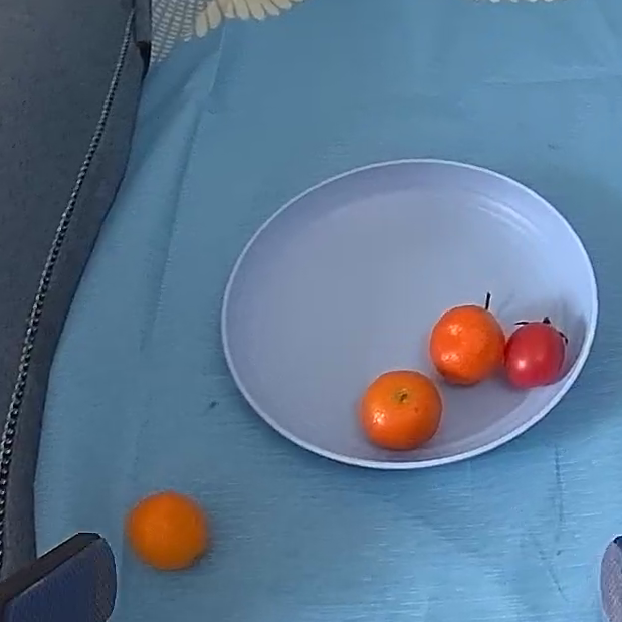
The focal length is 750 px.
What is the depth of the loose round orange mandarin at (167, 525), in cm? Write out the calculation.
Physical size: about 3.8 cm
Edges: (167, 490), (167, 570)
Apparent size = 570 - 490 = 80 px
Distance from the camera = focal length * physical size / apparent size = 750 * 3.8 / 80 = 35.6 cm
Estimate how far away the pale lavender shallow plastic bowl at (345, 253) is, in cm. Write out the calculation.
Physical size: about 19.7 cm
Edges: (221, 341), (597, 288)
Apparent size = sqrt((597 - 221)^2 + (341 - 288)^2) = 380 px
Distance from the camera = focal length * physical size / apparent size = 750 * 19.7 / 380 = 38.9 cm
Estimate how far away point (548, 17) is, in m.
0.53
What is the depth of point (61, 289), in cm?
43.5
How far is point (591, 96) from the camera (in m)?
0.48
